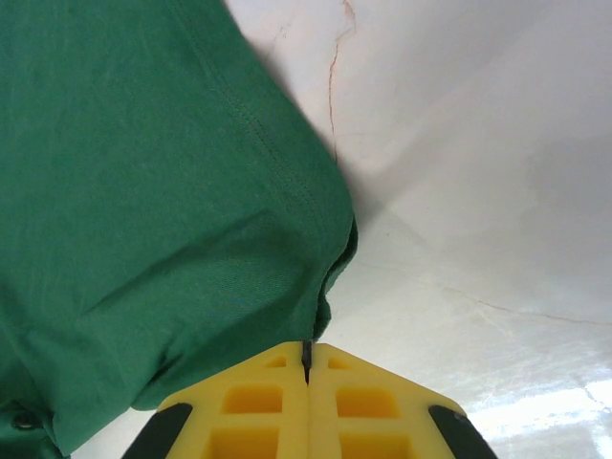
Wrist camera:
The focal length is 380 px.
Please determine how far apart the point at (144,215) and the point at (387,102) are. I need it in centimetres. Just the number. 15.6
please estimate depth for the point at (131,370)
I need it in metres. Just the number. 0.238
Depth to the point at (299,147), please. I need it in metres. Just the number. 0.160
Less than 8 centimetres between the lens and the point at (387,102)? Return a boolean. False
